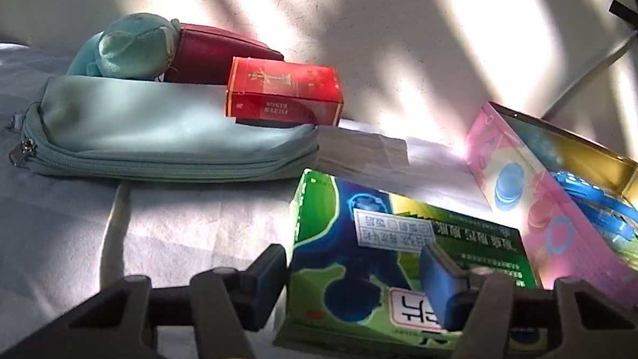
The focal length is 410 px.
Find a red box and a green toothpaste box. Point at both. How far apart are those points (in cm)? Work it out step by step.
Red box: pixel (277, 91), depth ≈ 29.1 cm
Green toothpaste box: pixel (355, 299), depth ≈ 13.7 cm
Offset across the image ≈ 11.4 cm
Depth offset = 29.1 − 13.7 = 15.4 cm
Distance = √(offset across the image² + depth offset²) = √(11.4² + 15.4²) = 19.2 cm
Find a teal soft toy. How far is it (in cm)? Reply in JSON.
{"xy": [138, 47], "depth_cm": 26.4}
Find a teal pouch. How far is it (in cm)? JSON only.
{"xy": [105, 128], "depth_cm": 23.4}
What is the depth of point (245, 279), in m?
0.11
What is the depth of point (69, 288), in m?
0.15
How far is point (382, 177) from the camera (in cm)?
34.9
